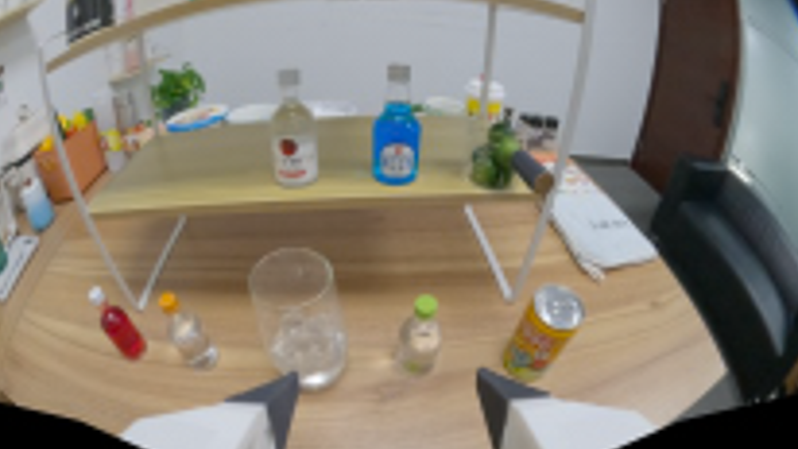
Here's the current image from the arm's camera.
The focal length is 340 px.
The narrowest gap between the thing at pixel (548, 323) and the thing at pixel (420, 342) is 7.1 cm.
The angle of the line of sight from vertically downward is 53°.
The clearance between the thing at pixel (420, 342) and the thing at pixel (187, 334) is 18.4 cm.
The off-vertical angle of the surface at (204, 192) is 89°.
